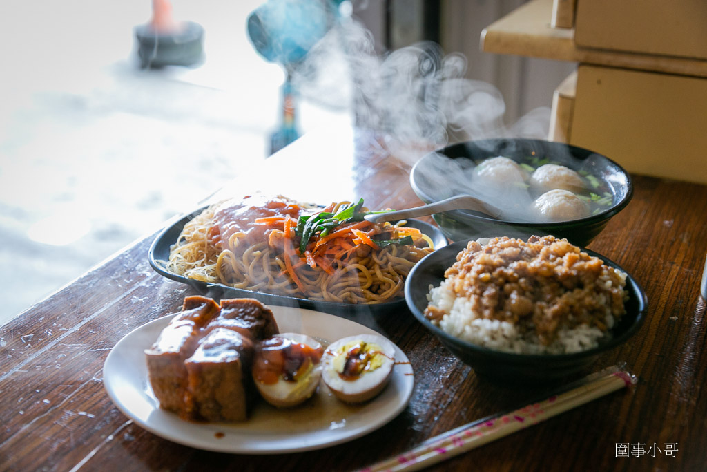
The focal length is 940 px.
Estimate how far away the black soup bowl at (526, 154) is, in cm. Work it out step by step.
Edge pixels: (409, 183), (633, 193)
Real span ≈ 19.5 cm
Span in pixels = √((633 - 409)² + (193 - 183)²) = 224 px
Distance = focal length × real span / span in pixels = 940 × 19.5 / 224 = 81.8 cm
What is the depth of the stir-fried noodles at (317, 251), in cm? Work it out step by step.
Edge pixels: (183, 225), (424, 256)
Real span ≈ 20.4 cm
Span in pixels = √((424 - 183)² + (256 - 225)²) = 243 px
Distance = focal length × real span / span in pixels = 940 × 20.4 / 243 = 78.9 cm
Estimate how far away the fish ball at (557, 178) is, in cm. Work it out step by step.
Edge pixels: (530, 180), (584, 184)
Real span ≈ 4.8 cm
Span in pixels = √((584 - 530)² + (184 - 180)²) = 54 px
Distance = focal length × real span / span in pixels = 940 × 4.8 / 54 = 83.6 cm
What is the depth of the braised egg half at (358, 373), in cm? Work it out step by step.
Edge pixels: (322, 364), (394, 364)
Real span ≈ 5.0 cm
Span in pixels = 394 - 322 = 72 px
Distance = focal length × real span / span in pixels = 940 × 5.0 / 72 = 65.3 cm
